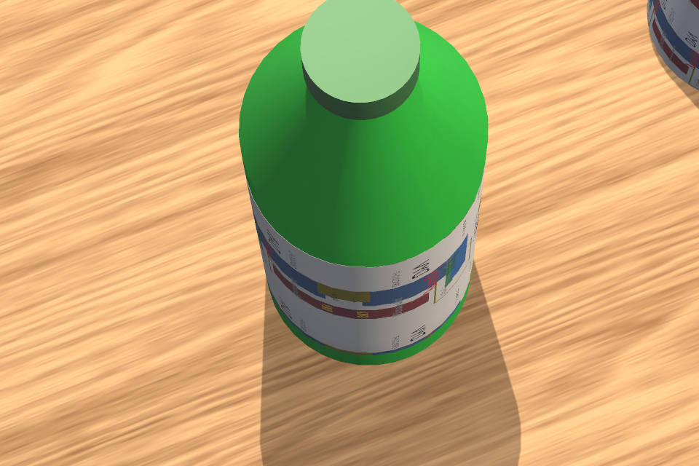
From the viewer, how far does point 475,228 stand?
683mm

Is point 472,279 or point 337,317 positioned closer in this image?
point 337,317

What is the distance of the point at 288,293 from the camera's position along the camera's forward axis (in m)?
0.699

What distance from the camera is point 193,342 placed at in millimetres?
754

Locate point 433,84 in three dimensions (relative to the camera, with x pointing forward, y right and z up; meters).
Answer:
(0.596, 0.022, 0.039)

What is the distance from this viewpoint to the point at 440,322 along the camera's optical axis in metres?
0.732

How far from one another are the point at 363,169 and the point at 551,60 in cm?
20.3

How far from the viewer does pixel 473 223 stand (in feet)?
2.187

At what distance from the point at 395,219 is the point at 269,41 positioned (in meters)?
0.191

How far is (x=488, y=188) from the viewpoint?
2.518 feet

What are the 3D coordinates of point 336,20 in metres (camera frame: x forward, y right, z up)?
(0.567, -0.003, 0.053)

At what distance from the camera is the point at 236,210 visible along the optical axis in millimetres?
767

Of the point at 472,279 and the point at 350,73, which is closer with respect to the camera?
the point at 350,73

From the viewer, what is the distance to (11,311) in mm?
758

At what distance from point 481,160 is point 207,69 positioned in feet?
0.612

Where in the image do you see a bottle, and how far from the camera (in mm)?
(365, 180), 596 mm

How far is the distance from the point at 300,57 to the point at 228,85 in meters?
0.183

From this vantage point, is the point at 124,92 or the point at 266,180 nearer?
the point at 266,180
